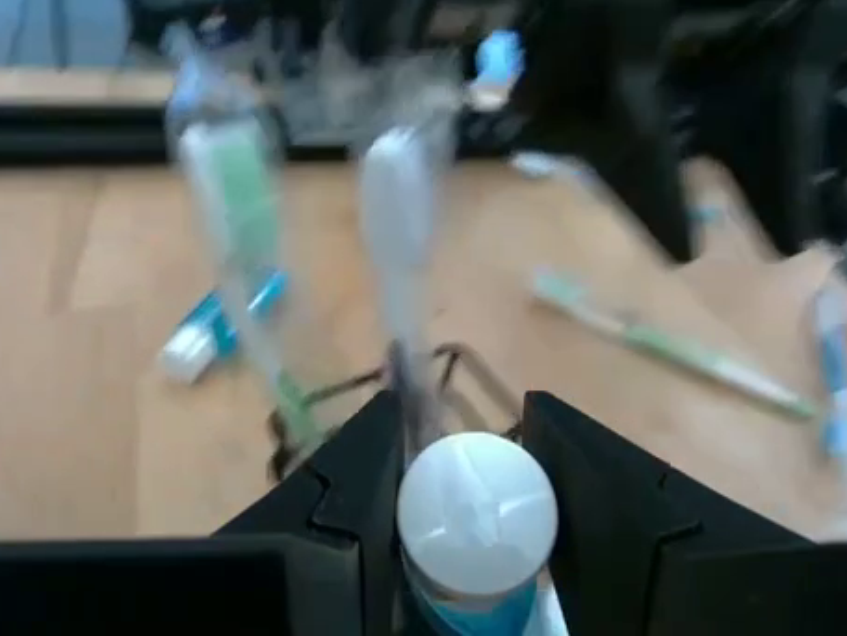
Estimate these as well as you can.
Input: So how far away from us is the white cap near x=478, y=506 in this picture?
Output: approximately 78 mm
